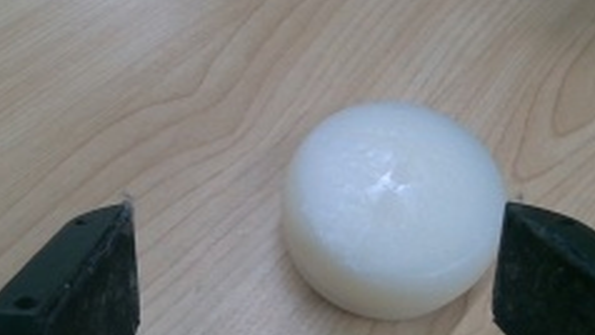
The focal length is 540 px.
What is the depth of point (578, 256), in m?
0.078
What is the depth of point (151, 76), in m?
0.216
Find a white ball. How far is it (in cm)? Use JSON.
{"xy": [393, 201], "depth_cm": 14.8}
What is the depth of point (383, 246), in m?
0.144
